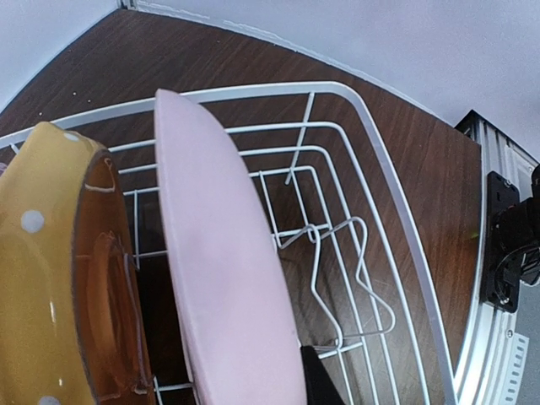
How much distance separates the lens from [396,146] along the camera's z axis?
336 mm

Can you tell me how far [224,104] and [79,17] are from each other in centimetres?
38.3

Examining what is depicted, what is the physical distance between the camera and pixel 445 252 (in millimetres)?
286

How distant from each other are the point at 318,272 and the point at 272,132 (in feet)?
0.530

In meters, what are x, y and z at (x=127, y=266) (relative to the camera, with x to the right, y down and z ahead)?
(-0.091, 0.033, 0.155)

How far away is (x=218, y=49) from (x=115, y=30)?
0.206m

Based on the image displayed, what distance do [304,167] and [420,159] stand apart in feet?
0.546

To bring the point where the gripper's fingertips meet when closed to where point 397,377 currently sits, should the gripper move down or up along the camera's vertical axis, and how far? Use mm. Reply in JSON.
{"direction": "down", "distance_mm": 108}

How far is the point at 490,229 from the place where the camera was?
29.8 cm

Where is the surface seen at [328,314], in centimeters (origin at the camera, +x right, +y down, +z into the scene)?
(4.6, 9.1, 23.9)

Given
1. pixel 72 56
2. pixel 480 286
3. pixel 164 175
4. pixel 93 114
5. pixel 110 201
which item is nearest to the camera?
pixel 164 175

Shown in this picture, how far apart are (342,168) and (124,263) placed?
24.0 cm

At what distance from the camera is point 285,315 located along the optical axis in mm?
69

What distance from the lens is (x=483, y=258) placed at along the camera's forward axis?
28.8 cm

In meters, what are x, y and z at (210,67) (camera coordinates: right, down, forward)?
(-0.090, -0.194, 0.344)

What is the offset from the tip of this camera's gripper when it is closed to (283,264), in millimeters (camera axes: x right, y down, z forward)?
(5, -5, 161)

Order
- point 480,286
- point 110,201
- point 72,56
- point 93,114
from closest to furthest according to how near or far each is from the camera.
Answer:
1. point 110,201
2. point 93,114
3. point 480,286
4. point 72,56

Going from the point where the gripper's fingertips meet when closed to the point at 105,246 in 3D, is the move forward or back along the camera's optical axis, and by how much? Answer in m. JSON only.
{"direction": "forward", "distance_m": 0.019}

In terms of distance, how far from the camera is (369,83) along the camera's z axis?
0.377 metres

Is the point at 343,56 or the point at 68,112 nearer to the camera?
the point at 68,112

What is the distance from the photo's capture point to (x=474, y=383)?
8.90 inches

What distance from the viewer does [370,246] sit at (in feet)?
0.902

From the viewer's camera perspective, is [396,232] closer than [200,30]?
Yes

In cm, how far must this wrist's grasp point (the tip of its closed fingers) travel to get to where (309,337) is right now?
15.2

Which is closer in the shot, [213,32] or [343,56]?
[213,32]

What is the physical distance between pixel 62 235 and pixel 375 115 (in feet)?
1.222

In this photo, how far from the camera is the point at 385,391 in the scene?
0.717 ft
